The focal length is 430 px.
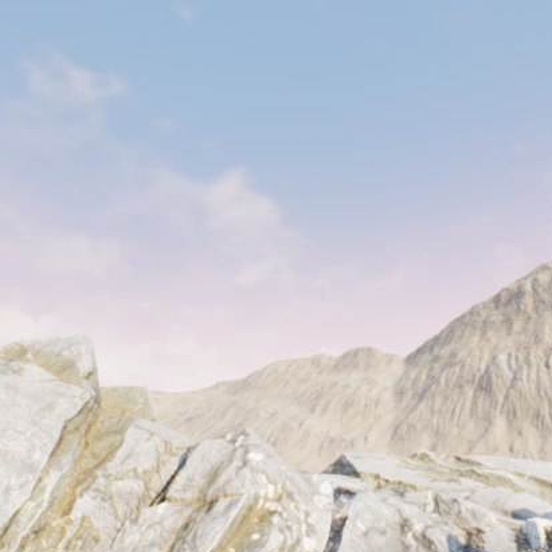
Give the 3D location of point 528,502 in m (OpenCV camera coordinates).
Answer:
(13.31, 11.76, 22.29)

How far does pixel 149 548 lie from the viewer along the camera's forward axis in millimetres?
16824

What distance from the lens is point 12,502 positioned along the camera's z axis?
53.3 ft

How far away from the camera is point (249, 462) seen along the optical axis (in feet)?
64.3

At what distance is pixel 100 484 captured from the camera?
1901 cm

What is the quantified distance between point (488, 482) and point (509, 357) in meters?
56.7

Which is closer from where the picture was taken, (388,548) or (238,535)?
(238,535)

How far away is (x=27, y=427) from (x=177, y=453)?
6940 millimetres

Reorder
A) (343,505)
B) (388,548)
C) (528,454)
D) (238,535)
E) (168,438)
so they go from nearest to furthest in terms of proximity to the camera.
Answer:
(238,535), (388,548), (343,505), (168,438), (528,454)

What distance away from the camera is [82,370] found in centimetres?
2264

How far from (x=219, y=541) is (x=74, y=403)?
9134 mm

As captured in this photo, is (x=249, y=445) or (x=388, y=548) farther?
(x=249, y=445)

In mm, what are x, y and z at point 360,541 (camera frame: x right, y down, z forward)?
(3536, 10513, 17960)

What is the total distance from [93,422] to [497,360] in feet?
246

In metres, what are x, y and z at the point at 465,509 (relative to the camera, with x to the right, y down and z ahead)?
(9.14, 11.01, 20.67)

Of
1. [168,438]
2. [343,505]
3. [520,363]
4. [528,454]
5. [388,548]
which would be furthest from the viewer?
[520,363]

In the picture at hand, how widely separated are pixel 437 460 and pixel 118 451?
72.0 ft

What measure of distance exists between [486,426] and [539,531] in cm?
5440

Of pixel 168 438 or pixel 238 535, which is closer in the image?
pixel 238 535

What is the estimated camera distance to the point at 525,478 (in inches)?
1093

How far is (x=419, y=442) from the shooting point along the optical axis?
71.8 meters

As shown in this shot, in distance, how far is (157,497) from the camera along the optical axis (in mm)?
20049

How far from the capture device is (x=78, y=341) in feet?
77.7
